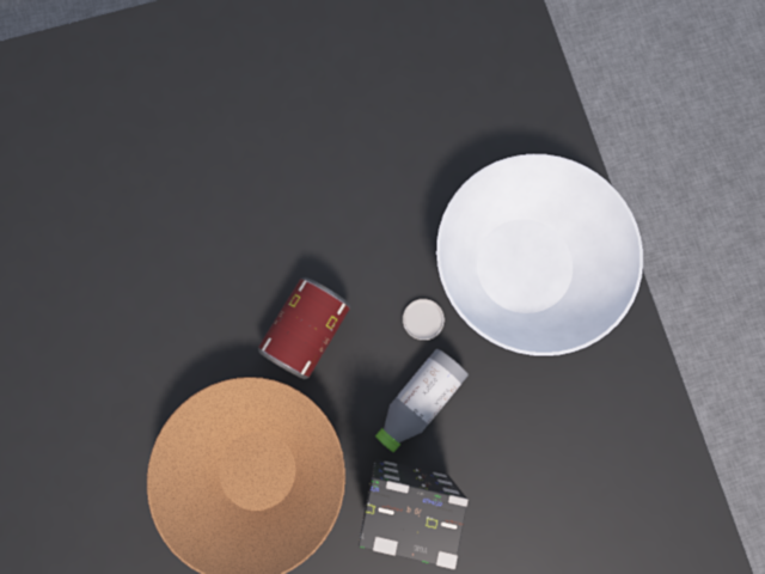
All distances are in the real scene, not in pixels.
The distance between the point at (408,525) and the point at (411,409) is 17.0 cm.
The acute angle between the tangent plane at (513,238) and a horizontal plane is 0°.
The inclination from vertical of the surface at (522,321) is 43°.
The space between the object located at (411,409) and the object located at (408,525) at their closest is 1.5 cm.
